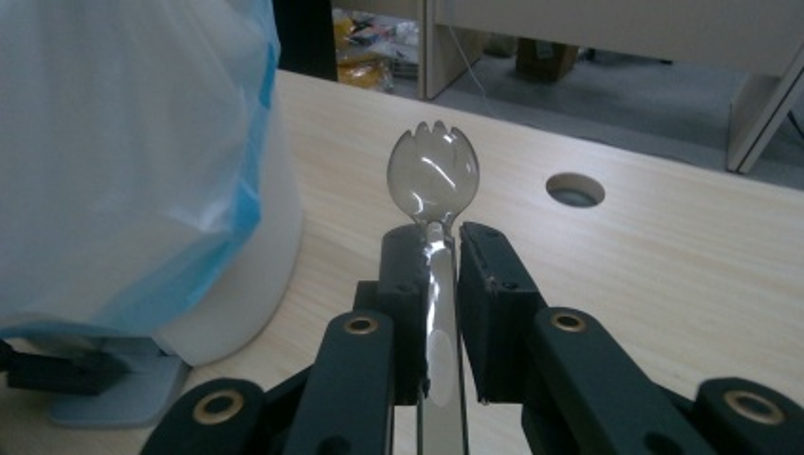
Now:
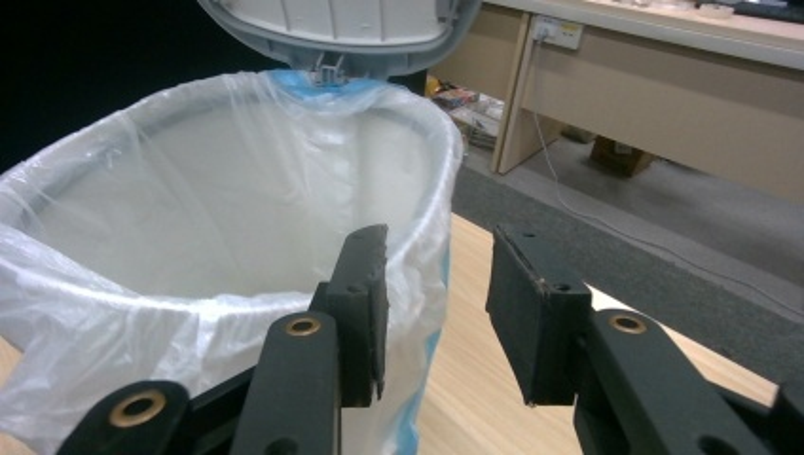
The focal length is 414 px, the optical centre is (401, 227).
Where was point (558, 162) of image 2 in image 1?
[485, 78]
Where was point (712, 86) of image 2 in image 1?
out of view
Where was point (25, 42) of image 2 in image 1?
out of view
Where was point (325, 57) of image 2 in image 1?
out of view
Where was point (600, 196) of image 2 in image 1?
[529, 103]
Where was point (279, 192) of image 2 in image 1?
hidden
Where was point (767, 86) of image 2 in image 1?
out of view
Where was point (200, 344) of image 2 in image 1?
out of view
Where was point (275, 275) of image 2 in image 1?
hidden
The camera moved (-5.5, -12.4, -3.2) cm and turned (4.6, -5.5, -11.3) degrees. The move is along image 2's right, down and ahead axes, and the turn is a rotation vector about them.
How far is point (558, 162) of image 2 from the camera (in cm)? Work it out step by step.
Same point in image 1: (485, 78)
Lens distortion: small
With the camera's turn undone = (485, 78) rotated by (-4.6, 5.5, 11.3) degrees = (549, 134)
Parallax in y = 134 - 162 = -28 px
Pixels from centre = 134 - 227 = -93 px
Depth = (focal length × move down - pixels from centre × move ahead) / parallax = (414 × (-12.4) - (-93) × (-3.2)) / (-28) = (-5133.6 - 297.6) / (-28) = -5431.2 / (-28) = 194.0 cm
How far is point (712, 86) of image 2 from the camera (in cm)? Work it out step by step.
Same point in image 1: out of view, so can't triangulate
Depth ≈ 120.6 cm
